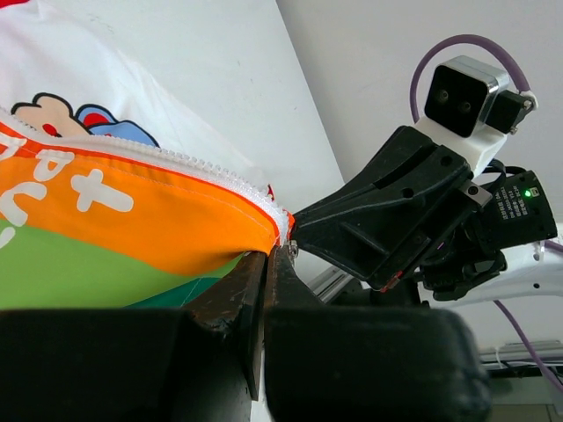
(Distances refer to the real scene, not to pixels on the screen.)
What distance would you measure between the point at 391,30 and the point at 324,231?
75.6cm

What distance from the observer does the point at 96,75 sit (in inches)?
12.87

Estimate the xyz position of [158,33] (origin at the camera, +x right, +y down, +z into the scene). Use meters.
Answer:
(-0.162, -0.237, 0.450)

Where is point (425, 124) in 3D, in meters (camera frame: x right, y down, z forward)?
(0.105, -0.066, 0.252)

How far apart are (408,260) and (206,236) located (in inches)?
6.00

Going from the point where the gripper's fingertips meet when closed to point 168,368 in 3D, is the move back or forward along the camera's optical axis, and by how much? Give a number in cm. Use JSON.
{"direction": "back", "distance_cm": 11.3}

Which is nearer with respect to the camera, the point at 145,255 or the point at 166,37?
the point at 145,255

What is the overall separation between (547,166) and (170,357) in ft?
2.733

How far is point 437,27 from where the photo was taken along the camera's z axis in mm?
734

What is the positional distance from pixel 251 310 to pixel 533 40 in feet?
2.719

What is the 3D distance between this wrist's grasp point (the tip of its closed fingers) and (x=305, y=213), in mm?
57

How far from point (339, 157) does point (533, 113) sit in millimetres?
414

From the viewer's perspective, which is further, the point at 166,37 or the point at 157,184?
the point at 166,37

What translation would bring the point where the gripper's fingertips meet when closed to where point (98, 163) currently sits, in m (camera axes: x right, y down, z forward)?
(-0.077, -0.040, 0.006)

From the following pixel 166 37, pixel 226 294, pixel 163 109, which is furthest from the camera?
pixel 166 37

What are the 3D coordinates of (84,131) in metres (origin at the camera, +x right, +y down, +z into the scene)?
(-0.179, -0.075, 0.311)

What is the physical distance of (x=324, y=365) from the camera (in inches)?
1.21

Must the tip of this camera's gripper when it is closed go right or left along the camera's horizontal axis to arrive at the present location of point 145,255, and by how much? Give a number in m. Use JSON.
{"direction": "left", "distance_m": 0.050}

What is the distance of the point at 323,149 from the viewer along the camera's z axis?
2.622ft

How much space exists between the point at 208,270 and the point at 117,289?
42 mm

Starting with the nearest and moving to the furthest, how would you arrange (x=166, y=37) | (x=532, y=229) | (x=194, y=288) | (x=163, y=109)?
(x=194, y=288) → (x=532, y=229) → (x=163, y=109) → (x=166, y=37)

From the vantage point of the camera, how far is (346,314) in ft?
0.111

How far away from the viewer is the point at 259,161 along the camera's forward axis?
0.558m

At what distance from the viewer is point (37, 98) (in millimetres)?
280

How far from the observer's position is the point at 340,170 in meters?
0.898

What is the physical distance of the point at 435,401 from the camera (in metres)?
0.029

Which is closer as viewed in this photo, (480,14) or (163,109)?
(163,109)
